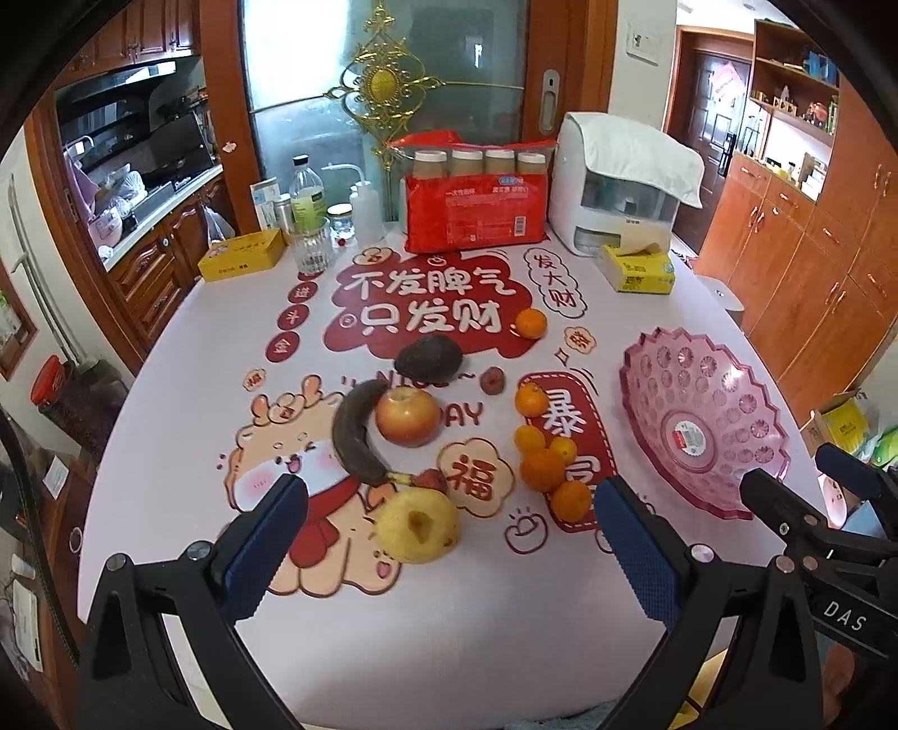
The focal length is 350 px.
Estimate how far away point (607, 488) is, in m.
0.100
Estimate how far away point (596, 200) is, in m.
0.538
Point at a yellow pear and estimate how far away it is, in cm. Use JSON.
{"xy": [417, 525], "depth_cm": 26.4}
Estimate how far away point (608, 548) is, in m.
0.292
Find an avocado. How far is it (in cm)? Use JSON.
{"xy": [429, 357], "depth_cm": 39.5}
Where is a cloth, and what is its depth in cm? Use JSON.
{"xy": [634, 150], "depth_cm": 44.8}
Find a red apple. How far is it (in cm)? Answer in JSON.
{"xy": [407, 417], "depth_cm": 33.6}
